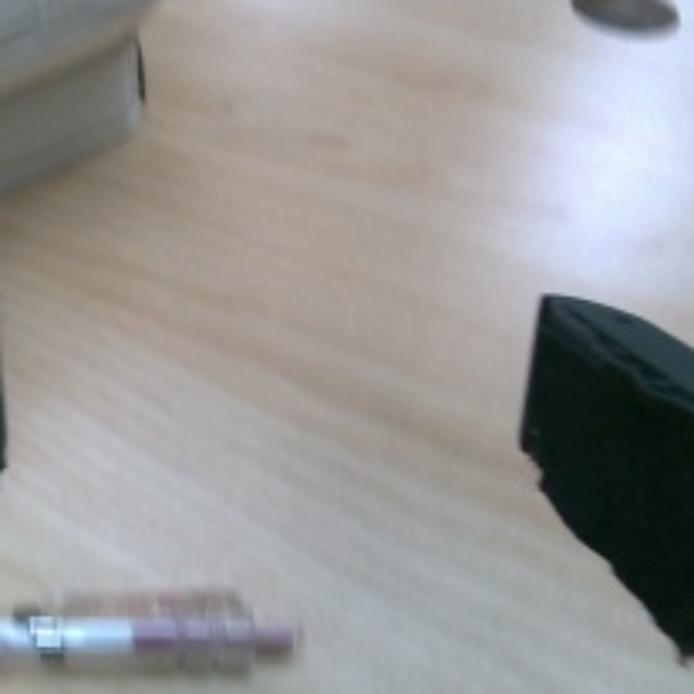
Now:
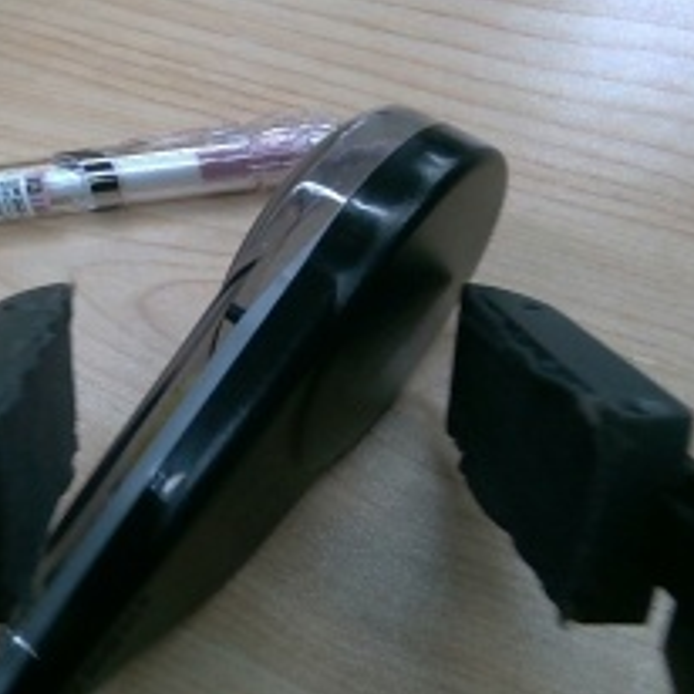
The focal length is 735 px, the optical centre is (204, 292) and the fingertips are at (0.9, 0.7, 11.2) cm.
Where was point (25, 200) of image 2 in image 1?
out of view
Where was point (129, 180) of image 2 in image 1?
[73, 650]
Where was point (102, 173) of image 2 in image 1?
[51, 640]
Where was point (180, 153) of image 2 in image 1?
[118, 621]
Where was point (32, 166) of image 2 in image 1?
out of view
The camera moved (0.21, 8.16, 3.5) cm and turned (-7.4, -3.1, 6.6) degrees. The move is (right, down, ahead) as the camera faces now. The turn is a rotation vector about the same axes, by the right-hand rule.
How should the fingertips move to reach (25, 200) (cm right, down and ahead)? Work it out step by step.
Match in image 1: out of view, so can't triangulate
Depth by eye: about 14.0 cm
Right of the camera = (x - centre x) * depth / focal length = (25 - 204) * 14.0 / 735 = -3.4 cm
Down from the camera = (y - centre y) * depth / focal length = (200 - 292) * 14.0 / 735 = -1.8 cm
Offset = (right, down, depth) - fingertips = (-3.4, -1.8, 14.0) - (0.9, 0.7, 11.2) = (-4.3, -2.5, 2.8) cm
Is that point where the fingertips would close? no
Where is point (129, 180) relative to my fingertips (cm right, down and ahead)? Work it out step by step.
Match in image 1: (73, 650)
Lens distortion: small
Corrected for the turn = (73, 650) rotated by (7.4, 3.1, -6.6) degrees = (154, 547)
Parallax in y = 547 - 180 = 367 px
Pixels from centre = 547 - 292 = 255 px
Depth = (focal length * move down - pixels from centre * move ahead) / parallax = (735 * 8.16 - 255 * 3.5) / 367 = (5997.6 - 892.5) / 367 = 5105.1 / 367 = 13.9 cm
Right of the camera = (x - centre x) * depth / focal length = (129 - 204) * 13.9 / 735 = -1.4 cm
Down from the camera = (y - centre y) * depth / focal length = (180 - 292) * 13.9 / 735 = -2.1 cm
Offset = (right, down, depth) - fingertips = (-1.4, -2.1, 13.9) - (0.9, 0.7, 11.2) = (-2.3, -2.8, 2.7) cm
Is that point where the fingertips would close? no
